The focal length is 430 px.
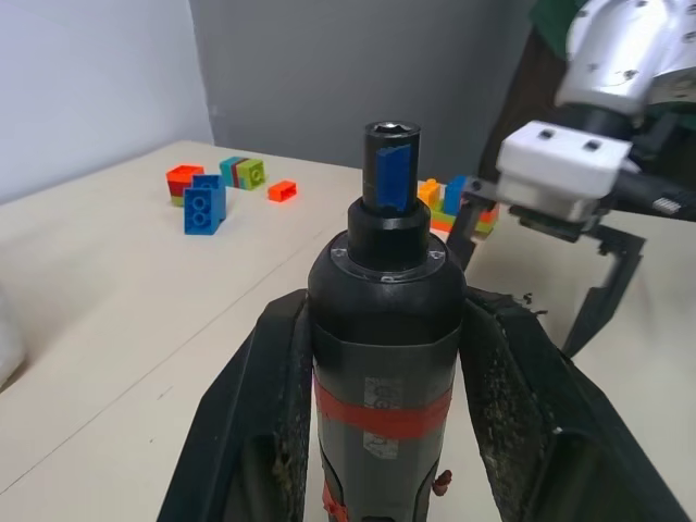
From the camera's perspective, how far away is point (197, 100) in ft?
2.588

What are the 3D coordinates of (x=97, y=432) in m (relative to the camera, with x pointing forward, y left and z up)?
(0.237, 0.136, -0.095)

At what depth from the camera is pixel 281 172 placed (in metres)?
0.605

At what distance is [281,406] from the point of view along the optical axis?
6.3cm

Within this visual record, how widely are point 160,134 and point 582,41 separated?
0.674m

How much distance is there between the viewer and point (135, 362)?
0.932 ft

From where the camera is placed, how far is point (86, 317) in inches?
12.89

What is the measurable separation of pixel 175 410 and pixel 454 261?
0.220 metres

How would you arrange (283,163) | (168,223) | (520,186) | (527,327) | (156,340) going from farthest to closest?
(283,163) > (168,223) > (156,340) > (520,186) > (527,327)

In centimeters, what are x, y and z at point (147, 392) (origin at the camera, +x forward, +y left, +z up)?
(26.2, 12.0, -8.0)

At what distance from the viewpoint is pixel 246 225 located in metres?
0.458

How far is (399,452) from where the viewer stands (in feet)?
0.308

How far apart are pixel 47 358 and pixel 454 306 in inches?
12.09

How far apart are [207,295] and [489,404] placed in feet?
0.994

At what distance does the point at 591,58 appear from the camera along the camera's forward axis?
22.1cm

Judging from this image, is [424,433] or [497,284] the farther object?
[497,284]

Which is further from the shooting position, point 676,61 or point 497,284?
point 497,284

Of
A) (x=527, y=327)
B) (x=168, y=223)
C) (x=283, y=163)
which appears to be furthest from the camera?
(x=283, y=163)

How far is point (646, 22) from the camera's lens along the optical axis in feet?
0.695

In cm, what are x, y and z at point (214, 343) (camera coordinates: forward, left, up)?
(30.0, 9.0, -5.7)

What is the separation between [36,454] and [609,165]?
0.305 meters

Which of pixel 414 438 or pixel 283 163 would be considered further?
pixel 283 163
